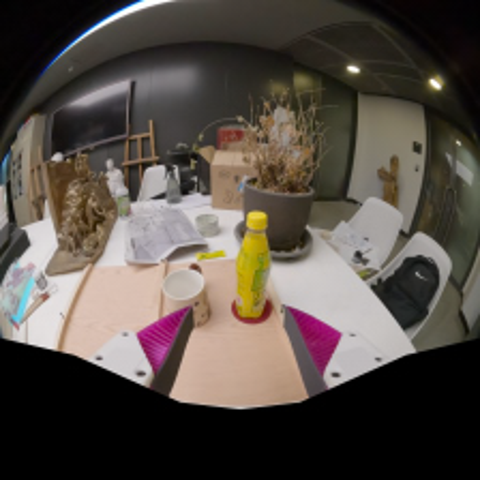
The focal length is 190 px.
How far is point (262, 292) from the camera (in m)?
0.342
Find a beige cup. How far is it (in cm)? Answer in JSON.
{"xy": [185, 288], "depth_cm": 38.4}
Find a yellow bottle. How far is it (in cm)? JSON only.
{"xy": [253, 258], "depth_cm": 30.1}
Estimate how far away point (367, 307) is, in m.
0.392
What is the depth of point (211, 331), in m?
0.350
